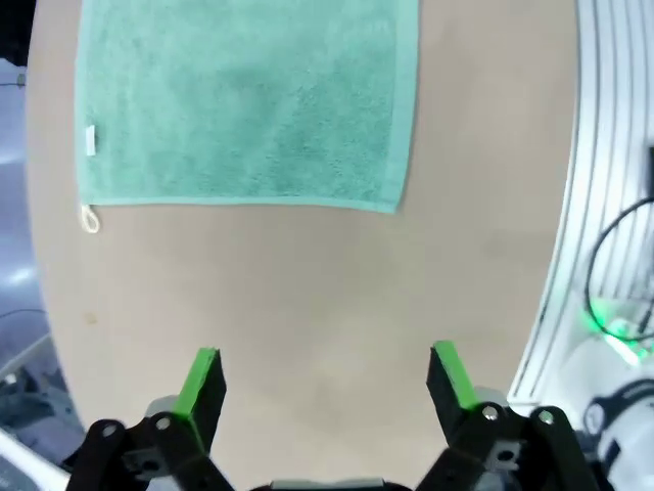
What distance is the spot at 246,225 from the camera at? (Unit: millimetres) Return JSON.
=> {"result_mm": 326}
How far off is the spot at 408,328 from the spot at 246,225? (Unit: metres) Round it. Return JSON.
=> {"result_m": 0.17}
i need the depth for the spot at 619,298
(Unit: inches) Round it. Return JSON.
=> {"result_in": 16}
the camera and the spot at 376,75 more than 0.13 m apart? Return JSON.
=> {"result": true}
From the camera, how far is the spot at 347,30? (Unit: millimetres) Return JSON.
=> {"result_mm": 263}
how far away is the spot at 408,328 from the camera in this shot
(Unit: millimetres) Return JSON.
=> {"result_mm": 330}
